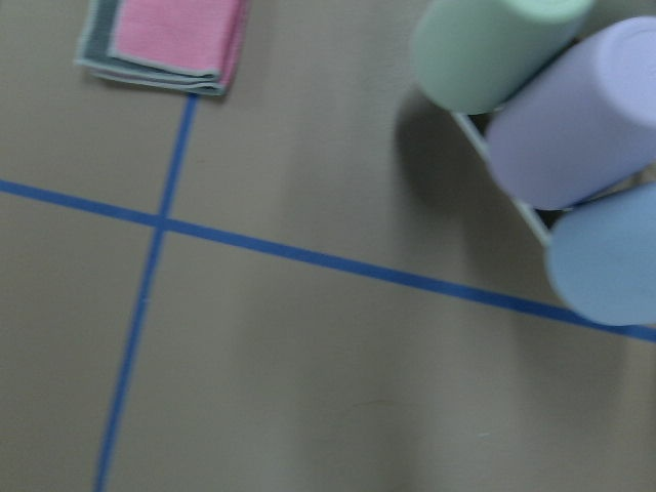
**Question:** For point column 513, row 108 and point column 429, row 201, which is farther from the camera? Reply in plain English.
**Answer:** Point column 429, row 201 is more distant.

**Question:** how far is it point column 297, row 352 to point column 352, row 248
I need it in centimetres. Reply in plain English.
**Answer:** Roughly 9 cm.

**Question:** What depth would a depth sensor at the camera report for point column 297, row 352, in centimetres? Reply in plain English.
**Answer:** Somewhere near 36 cm.

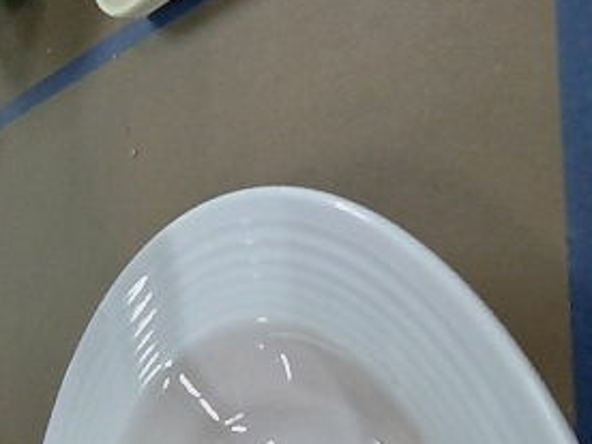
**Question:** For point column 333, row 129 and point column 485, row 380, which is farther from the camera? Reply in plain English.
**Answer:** Point column 333, row 129 is more distant.

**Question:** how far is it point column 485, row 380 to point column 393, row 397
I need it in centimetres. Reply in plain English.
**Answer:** Roughly 3 cm.

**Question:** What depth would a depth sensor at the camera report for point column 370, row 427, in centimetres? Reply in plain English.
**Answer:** Somewhere near 21 cm.

